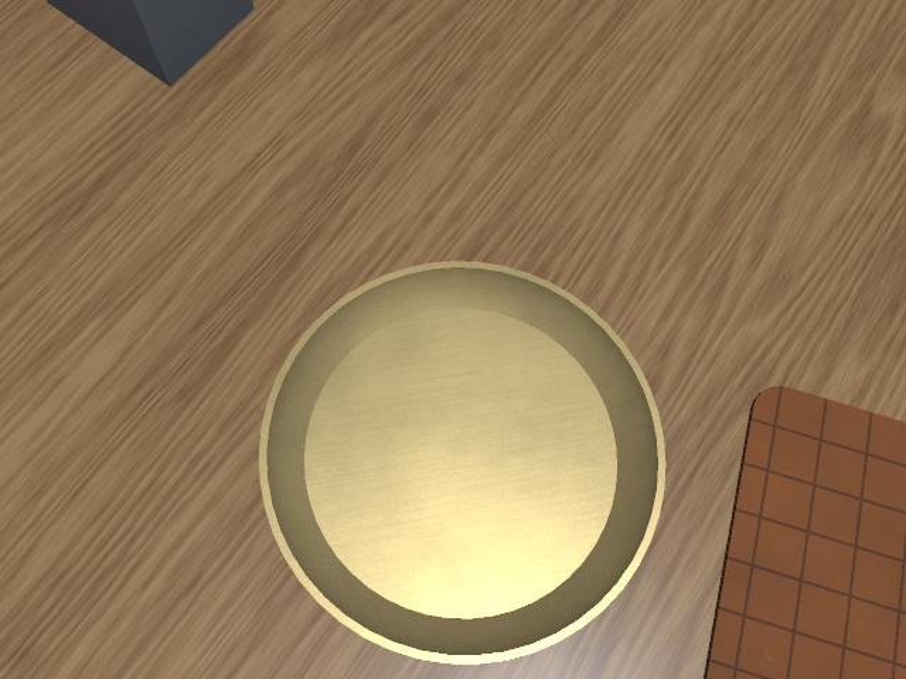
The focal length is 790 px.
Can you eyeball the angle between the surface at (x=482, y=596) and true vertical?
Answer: Approx. 90 degrees.
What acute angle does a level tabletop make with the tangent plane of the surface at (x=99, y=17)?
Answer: Approx. 90 degrees.
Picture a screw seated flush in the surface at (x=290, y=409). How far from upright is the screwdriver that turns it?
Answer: Approx. 47 degrees.
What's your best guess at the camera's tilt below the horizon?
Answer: Approx. 70 degrees.
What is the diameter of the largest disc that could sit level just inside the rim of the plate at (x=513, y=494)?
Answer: Approx. 12.9 cm.
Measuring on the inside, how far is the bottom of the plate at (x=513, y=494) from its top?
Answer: Approx. 1.3 cm.
